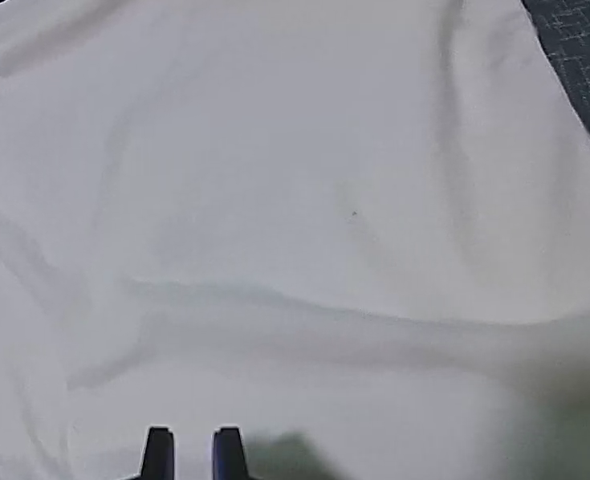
real distance the spot at (364, 185) to the spot at (97, 462) ... 0.143 m
closer: the spot at (6, 244) or the spot at (253, 197) ... The spot at (253, 197)
nearest pick (the spot at (97, 462), the spot at (356, 388)) ... The spot at (356, 388)
d(the spot at (408, 297), the spot at (356, 388)) ... 0.032 m
depth reading for the spot at (364, 185) ... 0.170 m
the spot at (253, 197) / the spot at (144, 180) distance ... 0.058 m
estimated depth of the spot at (408, 297) ... 0.150 m
the spot at (144, 180) depth value ... 0.213 m
